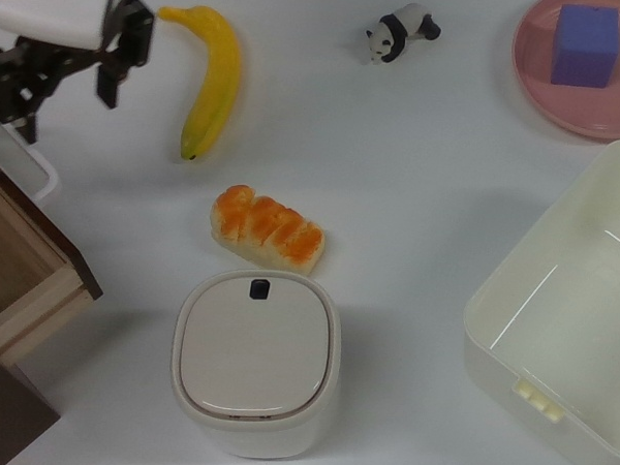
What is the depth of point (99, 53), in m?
0.712
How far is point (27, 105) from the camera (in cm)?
71.1
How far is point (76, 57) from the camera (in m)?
0.711
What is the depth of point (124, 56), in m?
0.766
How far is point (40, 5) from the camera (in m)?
0.576
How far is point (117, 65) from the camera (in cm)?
75.5
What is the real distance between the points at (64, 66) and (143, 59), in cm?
8.8
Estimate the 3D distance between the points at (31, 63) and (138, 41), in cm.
9.8
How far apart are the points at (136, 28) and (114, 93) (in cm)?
7.4
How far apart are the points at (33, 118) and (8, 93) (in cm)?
4.9
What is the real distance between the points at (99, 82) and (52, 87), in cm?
8.4
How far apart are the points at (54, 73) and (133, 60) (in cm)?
8.6
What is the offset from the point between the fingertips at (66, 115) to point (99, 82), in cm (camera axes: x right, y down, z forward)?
2.5, -2.9, 0.9
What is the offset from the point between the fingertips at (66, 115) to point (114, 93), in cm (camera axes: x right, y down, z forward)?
3.8, -1.9, 0.6
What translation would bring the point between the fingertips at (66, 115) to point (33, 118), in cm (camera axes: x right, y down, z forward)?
-0.9, 0.9, -4.8
